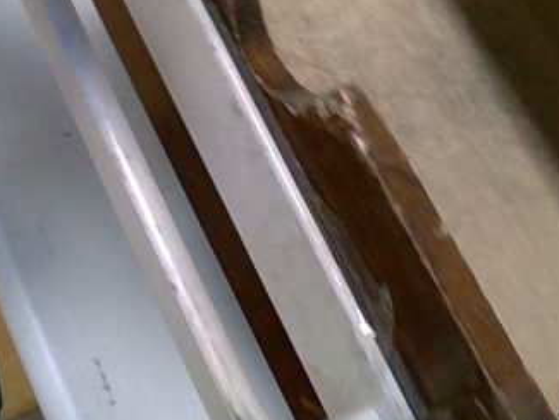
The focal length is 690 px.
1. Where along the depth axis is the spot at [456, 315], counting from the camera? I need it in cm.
I'd say 12.9 cm.
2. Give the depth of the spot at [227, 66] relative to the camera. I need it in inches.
Looks like 6.2 in.
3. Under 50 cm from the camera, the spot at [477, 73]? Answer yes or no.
yes
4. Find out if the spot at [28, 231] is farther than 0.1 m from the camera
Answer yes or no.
yes
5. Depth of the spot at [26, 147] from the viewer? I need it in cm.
It's about 31.4 cm away.
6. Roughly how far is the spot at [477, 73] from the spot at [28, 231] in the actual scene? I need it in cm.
It comes to 19.9 cm.
